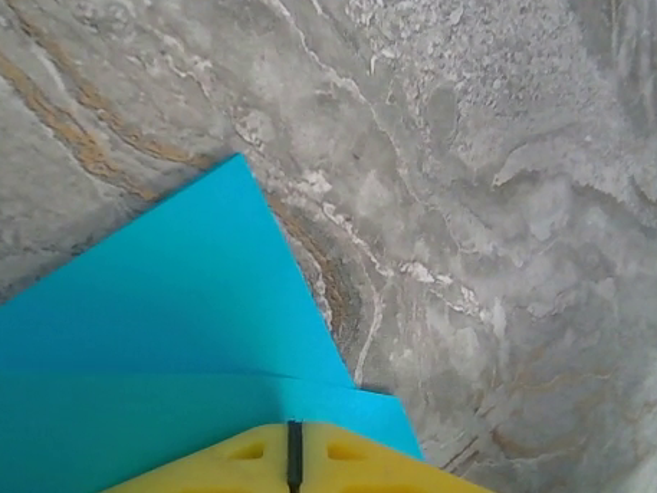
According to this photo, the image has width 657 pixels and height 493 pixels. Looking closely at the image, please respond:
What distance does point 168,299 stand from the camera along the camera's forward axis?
0.258 feet

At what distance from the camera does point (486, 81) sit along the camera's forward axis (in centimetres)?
13.7

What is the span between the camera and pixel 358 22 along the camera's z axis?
10.8 centimetres

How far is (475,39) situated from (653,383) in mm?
145

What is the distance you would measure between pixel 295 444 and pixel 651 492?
18.3cm

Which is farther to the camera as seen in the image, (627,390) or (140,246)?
(627,390)

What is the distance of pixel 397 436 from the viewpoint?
11.2 centimetres

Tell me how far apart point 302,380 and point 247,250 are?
24mm

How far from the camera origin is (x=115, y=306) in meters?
0.074

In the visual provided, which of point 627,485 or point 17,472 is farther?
point 627,485

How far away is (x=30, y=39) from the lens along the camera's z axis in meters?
0.069

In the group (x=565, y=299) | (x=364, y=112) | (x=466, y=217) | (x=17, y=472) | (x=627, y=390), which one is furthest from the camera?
(x=627, y=390)

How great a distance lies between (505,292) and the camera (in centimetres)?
14.3

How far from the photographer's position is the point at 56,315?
6.9 centimetres

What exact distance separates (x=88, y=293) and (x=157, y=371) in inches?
0.58

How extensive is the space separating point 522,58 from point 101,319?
4.86 inches

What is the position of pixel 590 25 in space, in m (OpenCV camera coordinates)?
(0.078, -0.066, 0.172)

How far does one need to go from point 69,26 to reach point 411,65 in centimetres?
7.0

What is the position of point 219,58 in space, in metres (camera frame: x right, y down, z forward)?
(-0.017, -0.030, 0.088)

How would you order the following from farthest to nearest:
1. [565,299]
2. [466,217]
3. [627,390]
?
1. [627,390]
2. [565,299]
3. [466,217]

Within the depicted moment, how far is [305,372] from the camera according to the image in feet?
0.314

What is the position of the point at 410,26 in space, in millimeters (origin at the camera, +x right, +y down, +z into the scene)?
(17, -46, 118)
